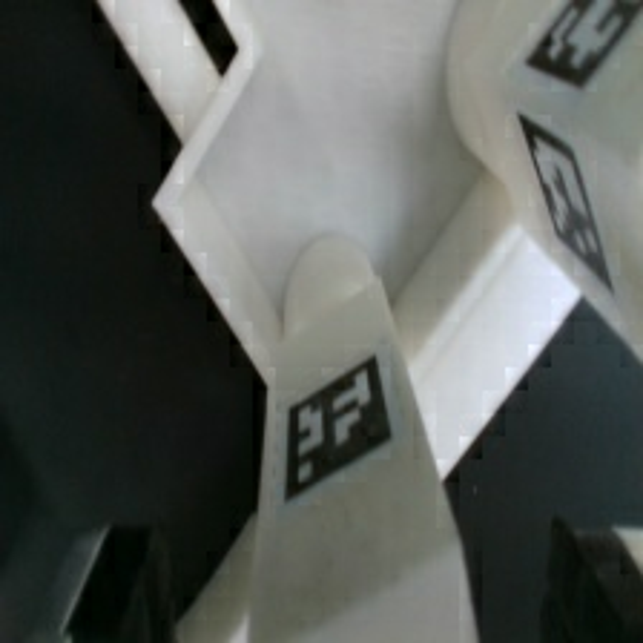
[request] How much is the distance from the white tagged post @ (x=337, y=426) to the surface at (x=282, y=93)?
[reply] Approx. 74 millimetres
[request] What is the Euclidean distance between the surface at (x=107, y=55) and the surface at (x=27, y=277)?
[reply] Approx. 48 millimetres
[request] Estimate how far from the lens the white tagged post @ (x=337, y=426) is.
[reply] Approx. 86 millimetres
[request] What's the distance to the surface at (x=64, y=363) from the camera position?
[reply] Approx. 150 millimetres
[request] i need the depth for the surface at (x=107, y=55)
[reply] Approx. 131 millimetres
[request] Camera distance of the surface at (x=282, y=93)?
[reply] Approx. 137 millimetres
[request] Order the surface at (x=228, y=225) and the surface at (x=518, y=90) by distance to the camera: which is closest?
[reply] The surface at (x=518, y=90)
